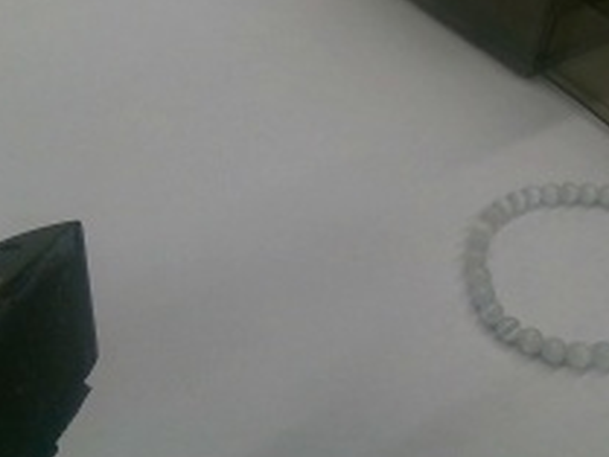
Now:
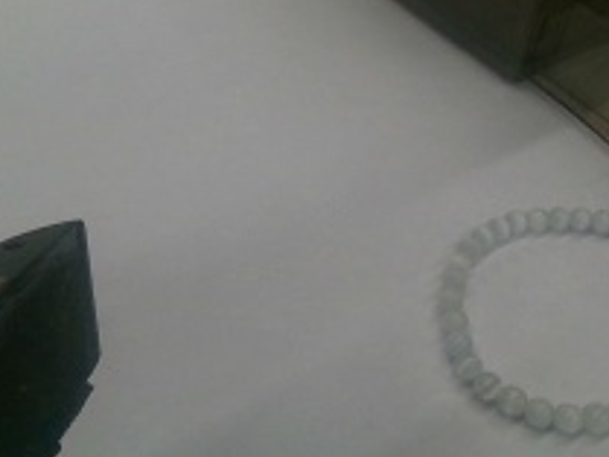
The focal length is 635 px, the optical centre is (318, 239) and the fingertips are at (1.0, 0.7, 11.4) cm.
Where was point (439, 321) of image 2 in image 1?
[465, 277]
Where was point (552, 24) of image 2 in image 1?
[561, 25]
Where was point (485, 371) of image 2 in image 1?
[506, 315]
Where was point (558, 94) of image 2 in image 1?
[567, 87]
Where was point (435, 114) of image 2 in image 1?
[456, 106]
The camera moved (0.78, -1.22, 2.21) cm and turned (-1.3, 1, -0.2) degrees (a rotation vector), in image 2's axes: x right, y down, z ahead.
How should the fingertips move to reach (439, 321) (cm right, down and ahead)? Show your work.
In image 1: (465, 277)
Lens distortion: small
With the camera's turn undone = (465, 277) rotated by (1.3, -1, 0.2) degrees = (453, 263)
Disparity in y = 263 − 321 = -58 px
Pixels from centre = 263 − 239 = 24 px
Depth = (focal length × move down − pixels from centre × move ahead) ÷ disparity = (635 × (-1.22) − 24 × 2.21) ÷ (-58) = (-774.7 − 53.04) ÷ (-58) = -827.74 ÷ (-58) = 14.3 cm
Right of the camera = (x − centre x) × depth ÷ focal length = (439 − 318) × 14.3 ÷ 635 = 2.7 cm
Down from the camera = (y − centre y) × depth ÷ focal length = (321 − 239) × 14.3 ÷ 635 = 1.8 cm
Offset = (right, down, depth) − fingertips = (2.7, 1.8, 14.3) − (1.0, 0.7, 11.4) = (1.7, 1.1, 2.9) cm
Would the fingertips close on that exact spot? no
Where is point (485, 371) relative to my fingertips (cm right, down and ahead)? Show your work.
In image 1: (506, 315)
Lens distortion: small
With the camera's turn undone = (506, 315) rotated by (1.3, -1, 0.2) degrees = (493, 301)
Disparity in y = 301 − 371 = -70 px
Pixels from centre = 301 − 239 = 62 px
Depth = (focal length × move down − pixels from centre × move ahead) ÷ disparity = (635 × (-1.22) − 62 × 2.21) ÷ (-70) = (-774.7 − 137.02) ÷ (-70) = -911.72 ÷ (-70) = 13.0 cm
Right of the camera = (x − centre x) × depth ÷ focal length = (485 − 318) × 13.0 ÷ 635 = 3.4 cm
Down from the camera = (y − centre y) × depth ÷ focal length = (371 − 239) × 13.0 ÷ 635 = 2.7 cm
Offset = (right, down, depth) − fingertips = (3.4, 2.7, 13.0) − (1.0, 0.7, 11.4) = (2.4, 2.0, 1.6) cm
Would the fingertips close on that exact spot? no
